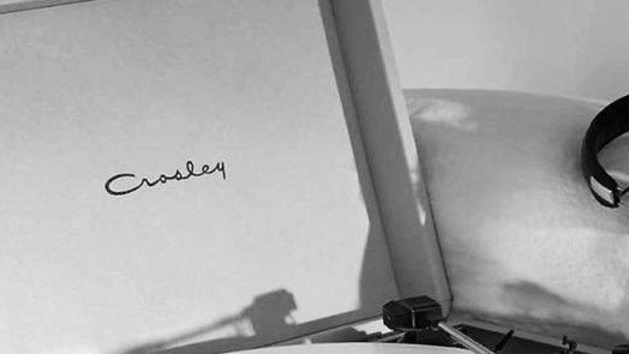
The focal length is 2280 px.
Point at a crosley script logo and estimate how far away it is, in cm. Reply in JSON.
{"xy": [145, 183], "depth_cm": 150.3}
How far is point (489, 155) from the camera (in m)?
1.59
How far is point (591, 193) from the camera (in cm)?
153.2
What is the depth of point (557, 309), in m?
1.54
